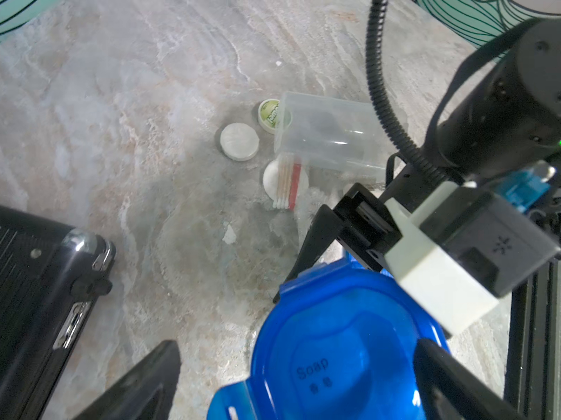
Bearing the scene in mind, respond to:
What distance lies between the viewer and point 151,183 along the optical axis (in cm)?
26.7

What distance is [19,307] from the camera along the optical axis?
167mm

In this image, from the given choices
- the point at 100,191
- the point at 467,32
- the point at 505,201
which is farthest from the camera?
the point at 467,32

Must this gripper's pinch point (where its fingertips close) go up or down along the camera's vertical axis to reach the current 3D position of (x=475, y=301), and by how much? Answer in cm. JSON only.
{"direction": "up", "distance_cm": 2.1}

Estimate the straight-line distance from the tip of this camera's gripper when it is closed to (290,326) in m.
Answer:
0.009

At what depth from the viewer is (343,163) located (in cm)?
32.6

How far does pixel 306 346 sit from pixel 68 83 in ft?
1.168

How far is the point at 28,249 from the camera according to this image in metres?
0.174

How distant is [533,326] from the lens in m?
0.315

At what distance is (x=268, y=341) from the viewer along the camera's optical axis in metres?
0.102

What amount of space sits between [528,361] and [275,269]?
1.219ft

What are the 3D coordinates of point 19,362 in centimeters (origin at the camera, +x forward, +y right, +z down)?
(16.1, -16.9, 9.3)

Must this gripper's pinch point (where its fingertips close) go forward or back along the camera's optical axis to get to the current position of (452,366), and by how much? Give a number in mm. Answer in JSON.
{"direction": "back", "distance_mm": 23}

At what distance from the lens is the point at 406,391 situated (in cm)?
9.0

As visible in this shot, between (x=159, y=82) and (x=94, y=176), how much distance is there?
130mm

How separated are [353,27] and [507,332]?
50.1 cm

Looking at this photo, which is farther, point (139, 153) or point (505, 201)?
point (139, 153)

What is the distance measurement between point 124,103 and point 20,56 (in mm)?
111

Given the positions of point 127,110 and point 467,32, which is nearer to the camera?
point 127,110

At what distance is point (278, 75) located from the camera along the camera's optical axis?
342 mm

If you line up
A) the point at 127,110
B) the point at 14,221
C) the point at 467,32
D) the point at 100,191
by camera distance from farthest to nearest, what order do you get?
the point at 467,32, the point at 127,110, the point at 100,191, the point at 14,221

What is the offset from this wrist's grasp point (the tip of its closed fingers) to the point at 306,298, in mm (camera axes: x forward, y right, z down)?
(8, 6, -16)

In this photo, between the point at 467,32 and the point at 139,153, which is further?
the point at 467,32

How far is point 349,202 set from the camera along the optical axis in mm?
167

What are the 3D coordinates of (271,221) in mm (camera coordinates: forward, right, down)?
(283, -10, 13)

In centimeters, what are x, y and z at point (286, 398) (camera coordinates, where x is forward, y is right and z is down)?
(9.7, 0.3, 7.4)
